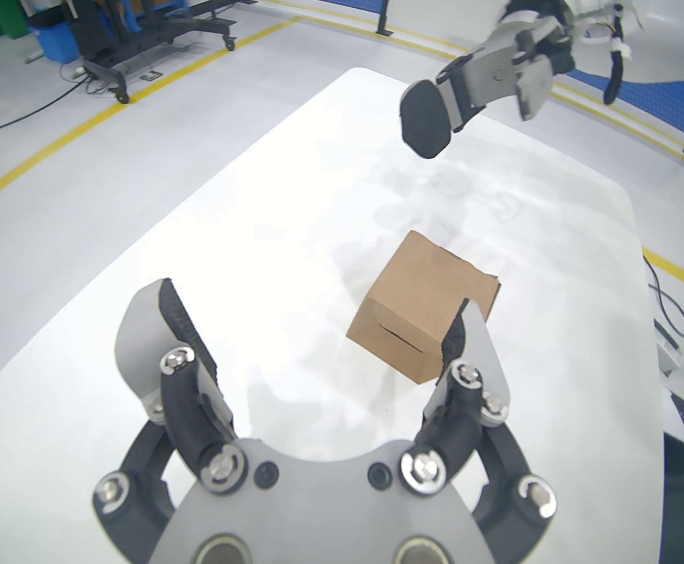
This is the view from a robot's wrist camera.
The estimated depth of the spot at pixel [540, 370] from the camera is 10.6 in.
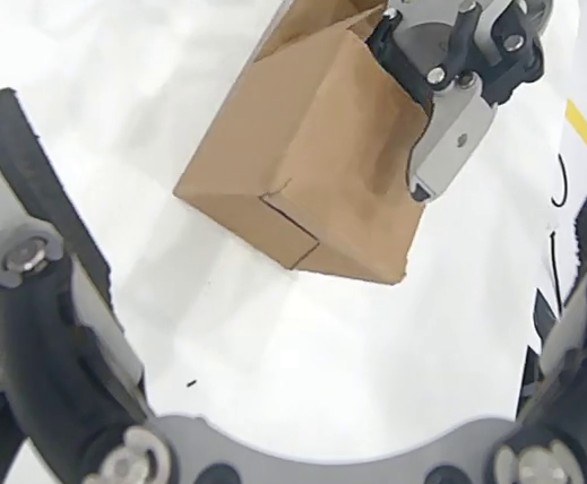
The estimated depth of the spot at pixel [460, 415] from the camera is 15.7 in.
